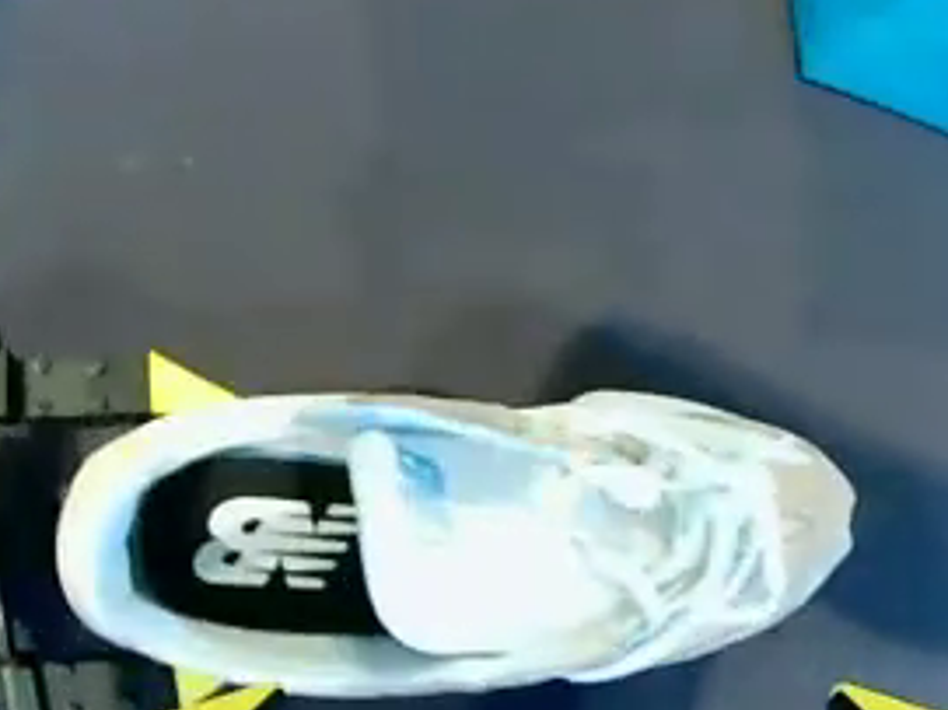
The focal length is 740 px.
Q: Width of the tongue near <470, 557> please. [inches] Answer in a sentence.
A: The true width of the tongue near <470, 557> is 2.3 in.
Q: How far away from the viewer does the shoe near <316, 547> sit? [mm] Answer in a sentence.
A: The shoe near <316, 547> is at a depth of 237 mm.
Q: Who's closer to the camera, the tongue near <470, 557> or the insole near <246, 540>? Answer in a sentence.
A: Looking at the tongue near <470, 557> and the insole near <246, 540>, the camera sits closer to the tongue.
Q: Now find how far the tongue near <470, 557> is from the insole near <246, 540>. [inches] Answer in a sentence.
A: The straight-line distance between the insole near <246, 540> and the tongue near <470, 557> is 3.4 in.
